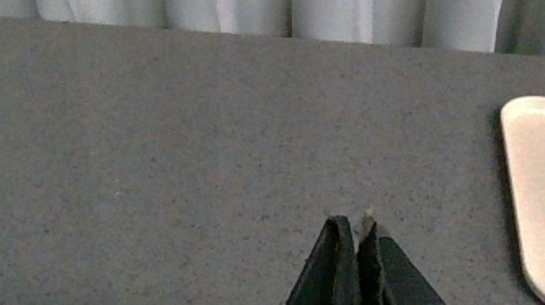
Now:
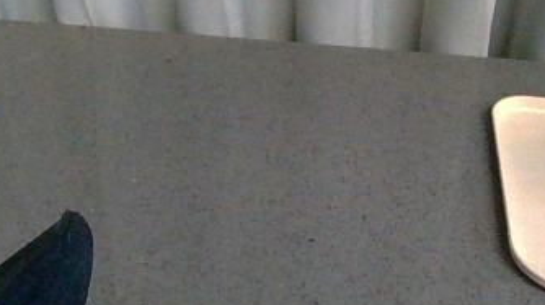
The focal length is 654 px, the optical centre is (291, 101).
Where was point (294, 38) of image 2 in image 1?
[289, 31]
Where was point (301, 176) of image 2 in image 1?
[296, 188]
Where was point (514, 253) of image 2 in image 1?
[527, 275]
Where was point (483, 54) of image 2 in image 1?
[490, 49]
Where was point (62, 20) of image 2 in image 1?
[45, 15]
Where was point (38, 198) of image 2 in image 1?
[13, 214]
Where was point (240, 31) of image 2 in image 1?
[232, 26]
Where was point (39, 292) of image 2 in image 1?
on the gripper
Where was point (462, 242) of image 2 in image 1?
[471, 261]
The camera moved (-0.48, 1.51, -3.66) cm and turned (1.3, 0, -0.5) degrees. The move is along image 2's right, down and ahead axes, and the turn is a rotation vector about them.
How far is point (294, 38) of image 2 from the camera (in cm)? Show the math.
Match in image 1: (289, 31)
Lens distortion: small
Without the rotation = (289, 31) rotated by (-1.3, 0, 0.5) degrees = (290, 46)
Shift in y = 46 - 38 = 8 px, too small to triangulate
Estimated depth ≈ 72.4 cm
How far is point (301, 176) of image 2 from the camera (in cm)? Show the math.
Match in image 1: (296, 188)
Lens distortion: small
Without the rotation = (296, 188) rotated by (-1.3, 0, 0.5) degrees = (295, 203)
Shift in y = 203 - 176 = 27 px
Pixels from centre = 203 - 101 = 102 px
Depth = (focal length · move down - pixels from centre · move ahead) / shift = (654 · 1.51 - 102 · (-3.66)) / 27 = (987.54 - (-373.32)) / 27 = 1360.86 / 27 = 50.4 cm
